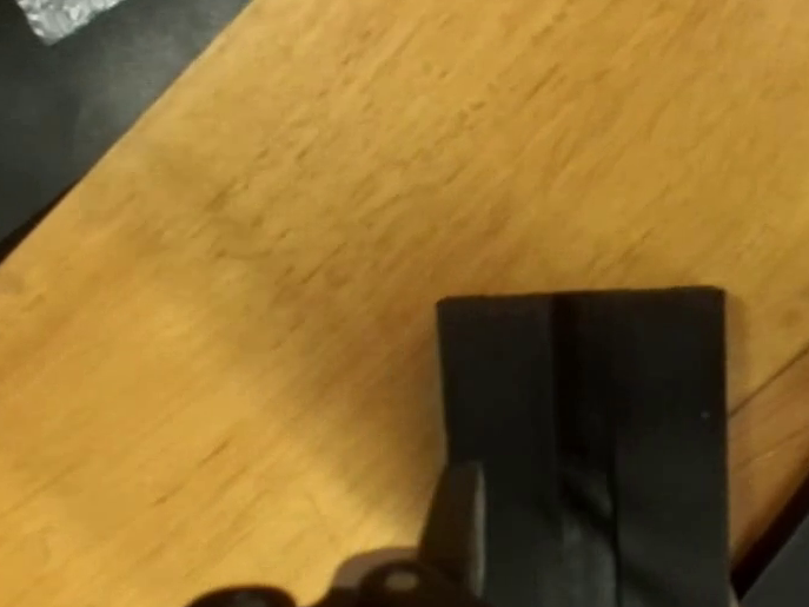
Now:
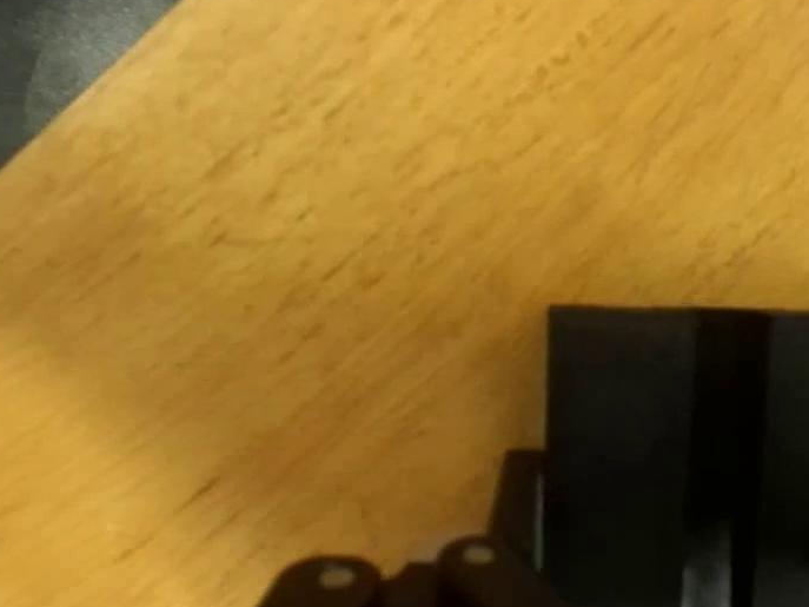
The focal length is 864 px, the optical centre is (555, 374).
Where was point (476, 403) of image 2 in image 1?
[425, 376]
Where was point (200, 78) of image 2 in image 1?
[202, 131]
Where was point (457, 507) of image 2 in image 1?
[414, 460]
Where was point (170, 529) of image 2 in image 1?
[194, 480]
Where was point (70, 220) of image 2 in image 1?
[109, 244]
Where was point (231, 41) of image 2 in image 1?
[223, 102]
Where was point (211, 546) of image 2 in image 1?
[226, 492]
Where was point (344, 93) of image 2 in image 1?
[311, 138]
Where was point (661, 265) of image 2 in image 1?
[565, 263]
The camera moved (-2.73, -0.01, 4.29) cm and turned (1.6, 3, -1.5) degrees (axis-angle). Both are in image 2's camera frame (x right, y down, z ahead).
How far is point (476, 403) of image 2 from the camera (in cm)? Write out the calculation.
Match in image 1: (425, 376)
Lens distortion: small
Without the rotation = (425, 376) rotated by (-1.6, -3, 1.5) degrees = (378, 396)
Disparity in x = 378 - 476 = -98 px
Pixels from centre = 378 - 555 = -177 px
Depth = (focal length × move right - pixels from centre × move ahead) / disparity = (864 × (-2.73) - (-177) × 4.29) / (-98) = (-2358.72 - (-759.33)) / (-98) = -1599.39 / (-98) = 16.3 cm
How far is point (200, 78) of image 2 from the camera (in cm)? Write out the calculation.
Match in image 1: (202, 131)
Lens distortion: small
Without the rotation = (202, 131) rotated by (-1.6, -3, 1.5) degrees = (157, 142)
Disparity in y = 142 - 78 = 64 px
Pixels from centre = 142 - 374 = -232 px
Depth = (focal length × move down - pixels from centre × move ahead) / disparity = (864 × (-0.01) - (-232) × 4.29) / 64 = (-8.64 - (-995.28)) / 64 = 986.64 / 64 = 15.4 cm
